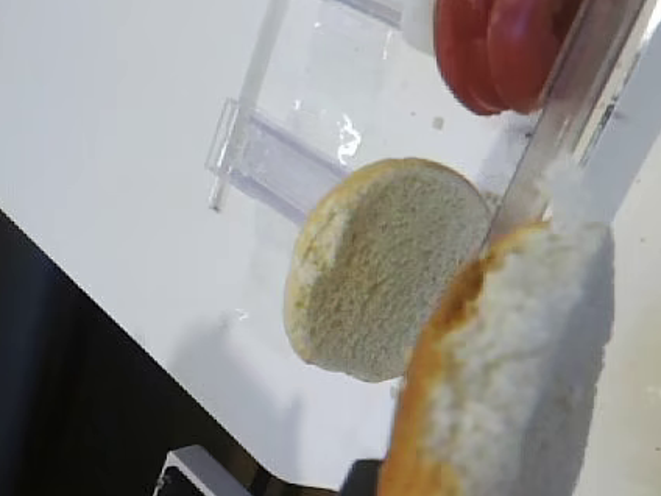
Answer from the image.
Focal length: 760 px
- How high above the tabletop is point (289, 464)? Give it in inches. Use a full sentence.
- Measured up from the tabletop, point (289, 464) is at 0.0 inches.
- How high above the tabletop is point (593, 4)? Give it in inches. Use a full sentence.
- Relative to the tabletop, the height of point (593, 4) is 1.0 inches.
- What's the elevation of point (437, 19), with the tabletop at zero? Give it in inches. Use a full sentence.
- Measured up from the tabletop, point (437, 19) is at 2.3 inches.
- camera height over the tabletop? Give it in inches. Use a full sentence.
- The camera is 10.3 inches above the tabletop.
